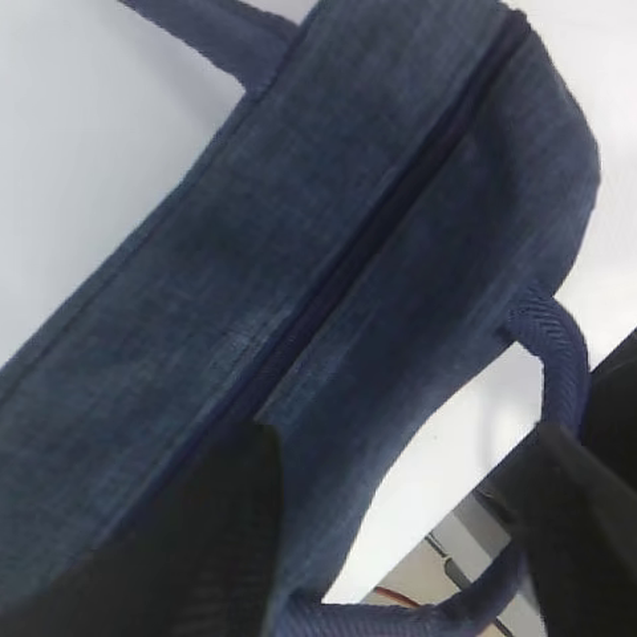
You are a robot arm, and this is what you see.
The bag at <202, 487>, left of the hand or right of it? Left, no doubt.
